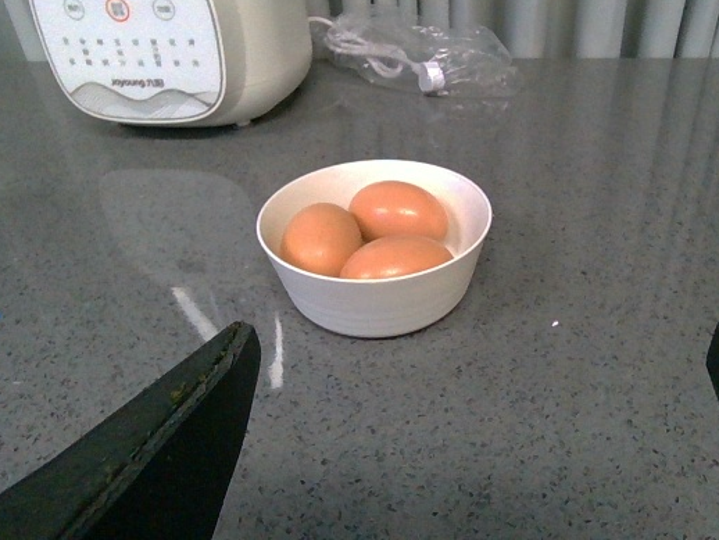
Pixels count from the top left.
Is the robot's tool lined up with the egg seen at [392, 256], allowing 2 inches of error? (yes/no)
No
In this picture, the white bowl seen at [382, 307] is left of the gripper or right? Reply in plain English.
Horizontally, the white bowl seen at [382, 307] is offset from the gripper to the left.
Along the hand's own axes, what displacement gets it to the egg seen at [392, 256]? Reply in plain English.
The fingertips will meet the egg seen at [392, 256] after a gripper-frame move of 1.0 inches left, 2.9 inches down and 5.3 inches forward.
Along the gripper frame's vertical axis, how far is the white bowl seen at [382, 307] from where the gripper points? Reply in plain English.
The up/down move of the end effector in its own frame that lines it up with the white bowl seen at [382, 307] is 3.5 inches down.
